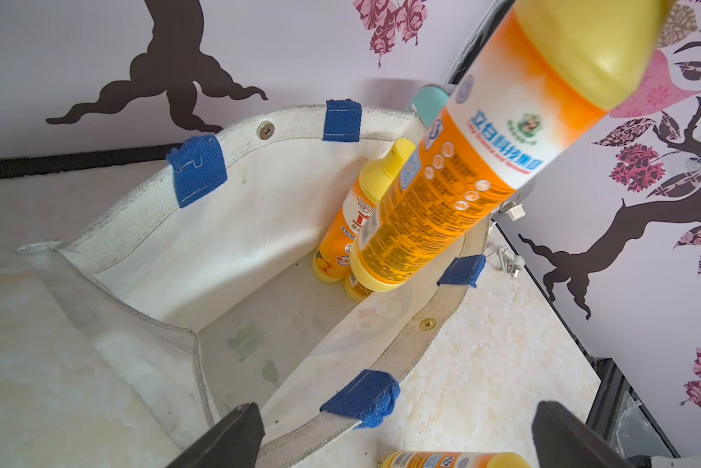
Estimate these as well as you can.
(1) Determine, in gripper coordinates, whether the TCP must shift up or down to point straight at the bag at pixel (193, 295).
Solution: down
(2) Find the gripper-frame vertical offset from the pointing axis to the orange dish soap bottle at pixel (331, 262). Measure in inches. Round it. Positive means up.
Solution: -4
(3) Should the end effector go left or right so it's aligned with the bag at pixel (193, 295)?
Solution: left
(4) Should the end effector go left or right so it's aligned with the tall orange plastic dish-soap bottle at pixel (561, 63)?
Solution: right
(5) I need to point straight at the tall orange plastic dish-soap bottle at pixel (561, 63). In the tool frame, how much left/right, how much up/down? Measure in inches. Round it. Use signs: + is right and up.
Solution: [2, 4]
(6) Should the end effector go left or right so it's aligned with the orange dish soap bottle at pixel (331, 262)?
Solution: left
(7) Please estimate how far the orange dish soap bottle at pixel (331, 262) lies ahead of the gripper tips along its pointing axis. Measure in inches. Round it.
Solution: 11
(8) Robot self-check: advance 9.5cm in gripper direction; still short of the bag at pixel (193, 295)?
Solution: Yep
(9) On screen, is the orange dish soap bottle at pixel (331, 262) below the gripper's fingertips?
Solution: Nope
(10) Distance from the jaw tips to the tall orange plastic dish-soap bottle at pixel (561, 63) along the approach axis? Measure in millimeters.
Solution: 53
